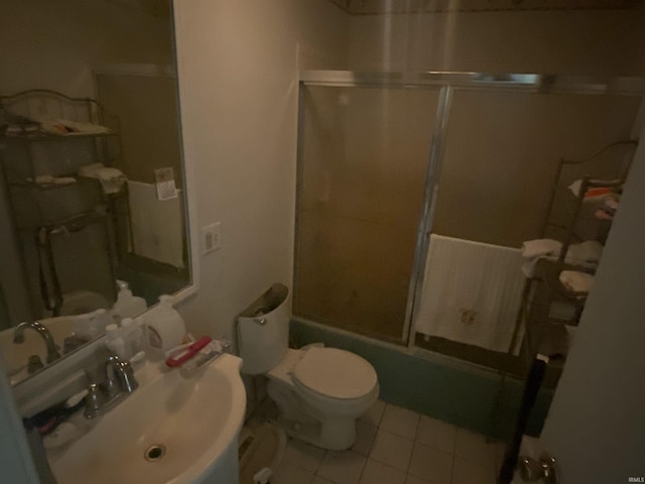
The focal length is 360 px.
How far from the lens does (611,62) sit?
6.41ft

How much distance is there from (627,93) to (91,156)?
6.27 feet

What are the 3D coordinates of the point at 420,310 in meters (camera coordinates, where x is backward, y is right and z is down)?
(-1.96, 0.53, 0.37)

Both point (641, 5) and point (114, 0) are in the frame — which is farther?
point (641, 5)

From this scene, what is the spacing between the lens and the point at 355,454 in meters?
1.80

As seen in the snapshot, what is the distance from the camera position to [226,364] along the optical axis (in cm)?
115

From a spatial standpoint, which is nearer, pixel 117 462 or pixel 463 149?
pixel 117 462

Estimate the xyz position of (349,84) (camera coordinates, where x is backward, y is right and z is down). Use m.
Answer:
(-1.82, 0.13, -0.79)

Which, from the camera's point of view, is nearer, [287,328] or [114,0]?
[114,0]

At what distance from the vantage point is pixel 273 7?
60.6 inches

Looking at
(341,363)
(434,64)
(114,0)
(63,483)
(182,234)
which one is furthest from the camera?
(434,64)

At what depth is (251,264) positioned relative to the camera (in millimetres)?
1777

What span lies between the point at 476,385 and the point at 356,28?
2318mm

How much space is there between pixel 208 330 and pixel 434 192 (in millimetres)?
1236

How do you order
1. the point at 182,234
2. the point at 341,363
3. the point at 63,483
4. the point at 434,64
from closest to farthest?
the point at 63,483
the point at 182,234
the point at 341,363
the point at 434,64

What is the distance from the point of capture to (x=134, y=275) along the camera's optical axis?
1194mm

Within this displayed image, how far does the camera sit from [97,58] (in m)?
0.97

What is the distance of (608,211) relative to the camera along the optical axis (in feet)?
4.01

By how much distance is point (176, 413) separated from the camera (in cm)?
111

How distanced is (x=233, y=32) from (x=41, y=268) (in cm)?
101

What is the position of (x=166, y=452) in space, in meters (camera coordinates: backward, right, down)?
(-1.03, -0.44, 0.60)

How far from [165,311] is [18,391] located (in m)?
0.40

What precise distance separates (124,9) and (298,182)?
1.15 metres
